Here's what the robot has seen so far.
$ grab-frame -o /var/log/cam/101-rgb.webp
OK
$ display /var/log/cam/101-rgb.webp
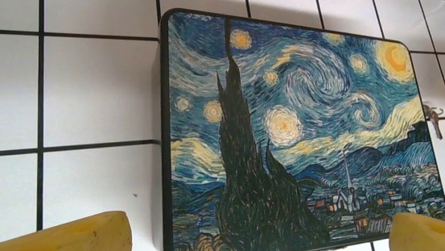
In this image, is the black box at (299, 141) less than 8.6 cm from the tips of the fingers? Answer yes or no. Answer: No.
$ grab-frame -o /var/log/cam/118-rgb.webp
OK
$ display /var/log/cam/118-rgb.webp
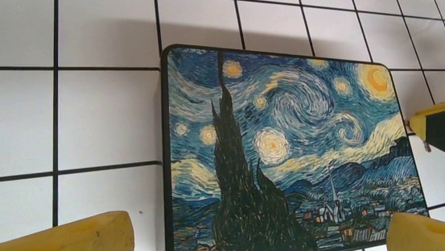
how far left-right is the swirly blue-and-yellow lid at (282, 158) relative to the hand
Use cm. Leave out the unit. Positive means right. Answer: +2.0
